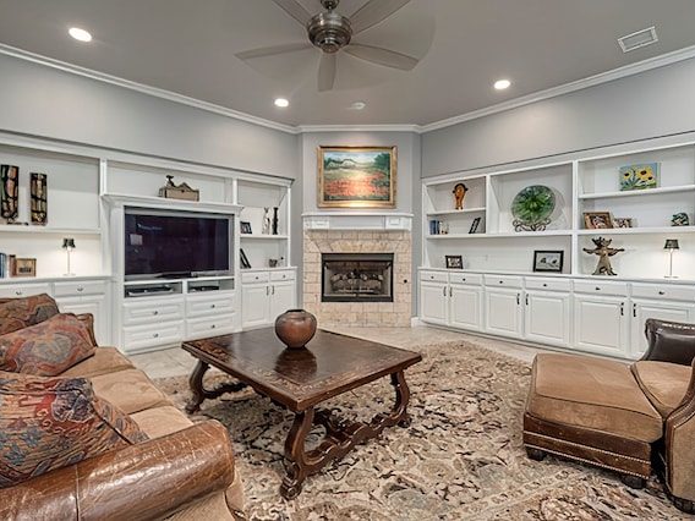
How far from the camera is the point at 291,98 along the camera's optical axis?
14.8 feet

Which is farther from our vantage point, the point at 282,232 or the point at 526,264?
the point at 282,232

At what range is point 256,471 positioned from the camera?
6.36 feet

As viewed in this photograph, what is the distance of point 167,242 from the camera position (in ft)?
14.5

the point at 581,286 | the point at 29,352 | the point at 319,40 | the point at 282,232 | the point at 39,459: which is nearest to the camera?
the point at 39,459

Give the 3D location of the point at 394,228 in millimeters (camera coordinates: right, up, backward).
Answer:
(687, 473, -5448)

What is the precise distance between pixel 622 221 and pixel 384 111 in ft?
10.0

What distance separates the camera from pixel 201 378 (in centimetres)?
260

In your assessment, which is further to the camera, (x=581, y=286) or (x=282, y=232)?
(x=282, y=232)

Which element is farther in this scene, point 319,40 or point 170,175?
point 170,175

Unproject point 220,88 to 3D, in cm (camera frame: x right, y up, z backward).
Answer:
(-143, 194, -425)

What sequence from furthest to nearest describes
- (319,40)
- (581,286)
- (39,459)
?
(581,286)
(319,40)
(39,459)

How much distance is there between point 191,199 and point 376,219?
2491mm

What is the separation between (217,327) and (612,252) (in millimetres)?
4644

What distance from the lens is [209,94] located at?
14.5 ft

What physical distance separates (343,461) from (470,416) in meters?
1.01

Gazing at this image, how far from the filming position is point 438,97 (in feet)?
14.8

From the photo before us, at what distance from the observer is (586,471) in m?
1.93

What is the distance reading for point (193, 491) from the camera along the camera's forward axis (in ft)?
3.09

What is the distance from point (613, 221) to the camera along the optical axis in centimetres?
407

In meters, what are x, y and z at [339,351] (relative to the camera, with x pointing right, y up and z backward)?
(-0.05, -0.59, -2.43)

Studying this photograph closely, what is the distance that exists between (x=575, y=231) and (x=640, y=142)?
1.04 metres

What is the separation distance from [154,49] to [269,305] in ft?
10.7
